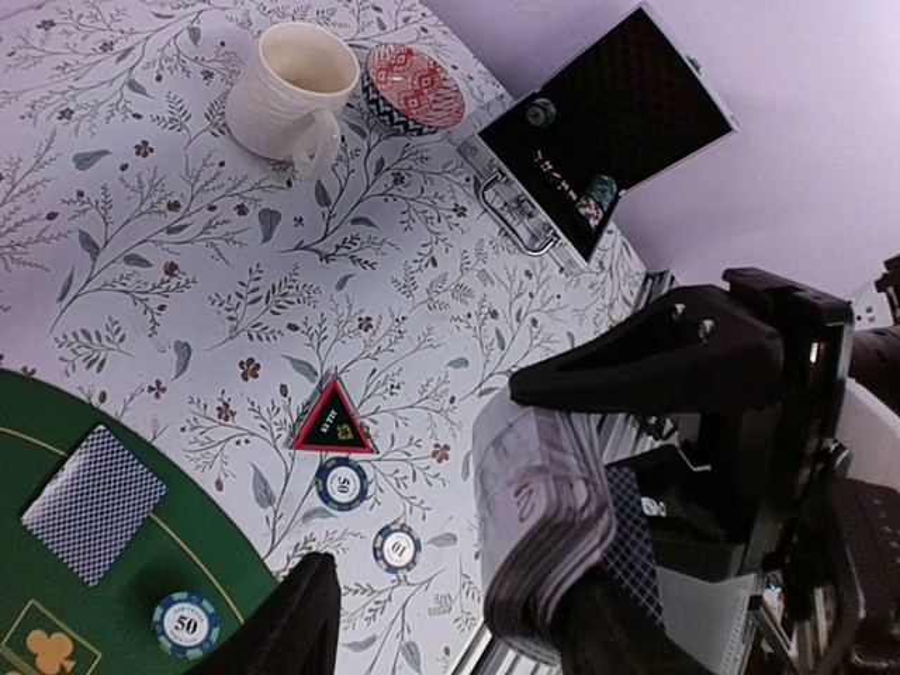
Q: side-to-side offset of the cream mug from fingertips
A: 12.0 cm to the left.
Q: Looking at the wrist feed, should the fingers be moved up or down to point at the cream mug?
A: Up.
Q: You're trying to reach the triangular marker. Move left or right?
A: Left.
Q: does the card @ (89, 512) fall within 10 cm of gripper tips
True or false?
A: False.
